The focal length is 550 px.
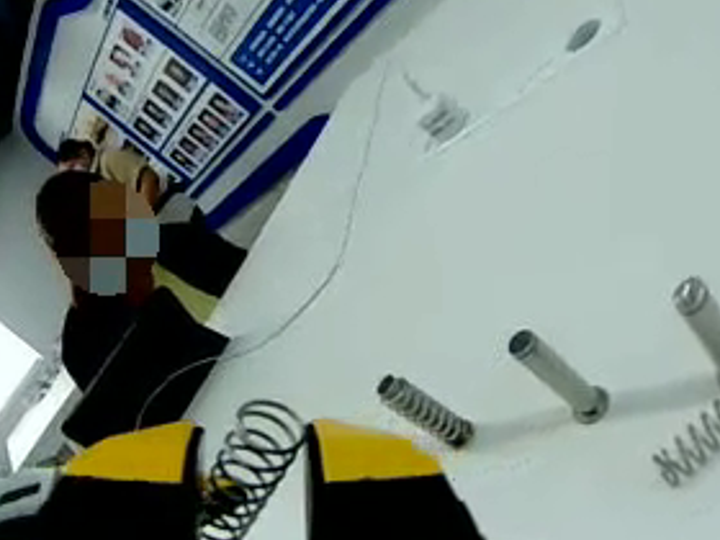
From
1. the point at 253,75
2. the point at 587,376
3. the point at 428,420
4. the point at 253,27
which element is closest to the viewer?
the point at 587,376

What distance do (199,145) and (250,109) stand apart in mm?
625

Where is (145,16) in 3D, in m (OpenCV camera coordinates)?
(-1.223, -1.458, 2.702)

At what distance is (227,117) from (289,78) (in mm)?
600

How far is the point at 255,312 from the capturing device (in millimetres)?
694

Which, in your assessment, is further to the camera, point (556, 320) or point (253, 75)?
point (253, 75)

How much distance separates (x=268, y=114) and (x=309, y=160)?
7.219ft

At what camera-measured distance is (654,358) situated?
0.204 m

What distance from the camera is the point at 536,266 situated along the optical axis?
12.23 inches

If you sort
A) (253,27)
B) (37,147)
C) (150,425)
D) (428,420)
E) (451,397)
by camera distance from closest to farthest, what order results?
(428,420) < (451,397) < (150,425) < (253,27) < (37,147)

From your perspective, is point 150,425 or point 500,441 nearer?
point 500,441

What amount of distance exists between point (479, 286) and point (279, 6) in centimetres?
250.4

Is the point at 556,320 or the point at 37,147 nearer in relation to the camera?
the point at 556,320

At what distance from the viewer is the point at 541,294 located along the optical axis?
0.293m

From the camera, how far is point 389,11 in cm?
230.6

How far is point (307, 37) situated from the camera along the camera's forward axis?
2548 mm

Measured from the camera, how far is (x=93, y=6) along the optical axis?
272.5 centimetres

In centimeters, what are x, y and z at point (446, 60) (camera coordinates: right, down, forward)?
(12.9, -28.7, 71.4)

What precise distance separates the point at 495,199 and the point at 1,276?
476.3 centimetres

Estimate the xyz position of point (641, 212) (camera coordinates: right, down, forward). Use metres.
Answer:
(0.150, -0.023, 0.258)

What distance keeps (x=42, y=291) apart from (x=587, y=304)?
15.815 feet

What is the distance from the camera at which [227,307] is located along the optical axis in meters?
0.824

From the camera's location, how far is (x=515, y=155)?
1.338 feet
